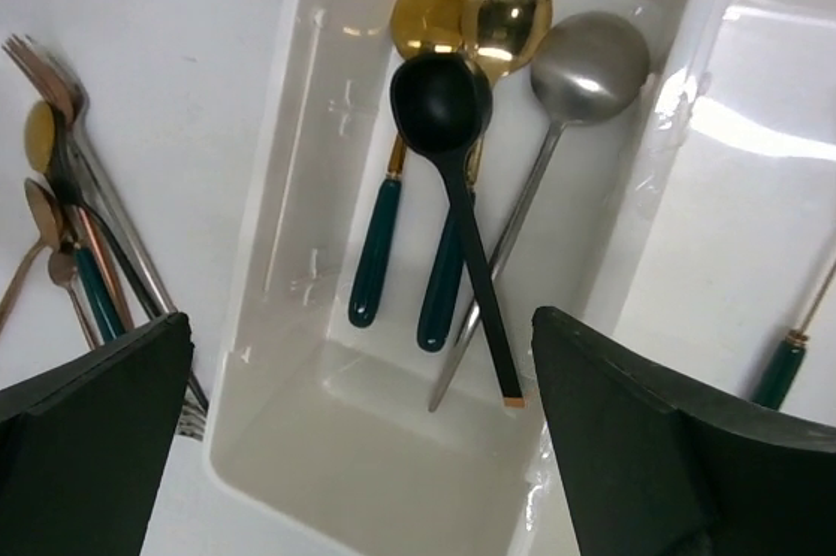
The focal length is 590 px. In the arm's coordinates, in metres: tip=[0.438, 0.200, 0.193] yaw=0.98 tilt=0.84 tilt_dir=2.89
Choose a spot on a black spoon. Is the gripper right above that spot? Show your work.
Black spoon: pixel (441, 100)
Going straight down, the gripper lands at: (473, 259)
Error right in the picture ≈ -0.010 m
Error up in the picture ≈ 0.073 m
Picture right, in the arm's axes = (cos(yaw), sin(yaw)) = (cos(0.98), sin(0.98)) = (0.557, 0.830)
Picture up, in the arm's axes = (-sin(yaw), cos(yaw)) = (-0.830, 0.557)
Move = error right · picture right + error up · picture up = -0.010 · (0.557, 0.830) + 0.073 · (-0.830, 0.557) = (-0.066, 0.032) m
Target = tip + move = (0.438, 0.200) + (-0.066, 0.032) = (0.372, 0.232) m
Distance to move = √((-0.066)² + 0.032²) = 0.073 m
Lined up (within 0.02 m)? 0.073 ≥ 0.02, so no
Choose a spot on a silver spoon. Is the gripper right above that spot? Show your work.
Silver spoon: pixel (588, 63)
Going straight down, the gripper lands at: (473, 259)
Error right in the picture ≈ 0.051 m
Error up in the picture ≈ 0.087 m
Picture right, in the arm's axes = (cos(yaw), sin(yaw)) = (cos(0.98), sin(0.98)) = (0.557, 0.830)
Picture up, in the arm's axes = (-sin(yaw), cos(yaw)) = (-0.830, 0.557)
Move = error right · picture right + error up · picture up = 0.051 · (0.557, 0.830) + 0.087 · (-0.830, 0.557) = (-0.044, 0.091) m
Target = tip + move = (0.438, 0.200) + (-0.044, 0.091) = (0.394, 0.291) m
Distance to move = √((-0.044)² + 0.091²) = 0.101 m
Lined up (within 0.02 m)? 0.101 ≥ 0.02, so no
